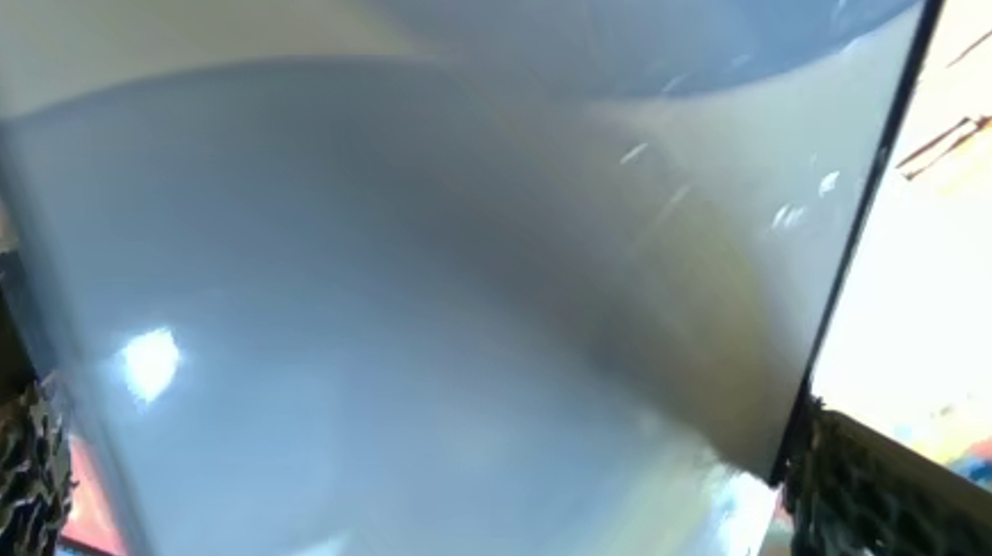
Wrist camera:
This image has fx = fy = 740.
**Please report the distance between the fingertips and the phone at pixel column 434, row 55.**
5.1 cm

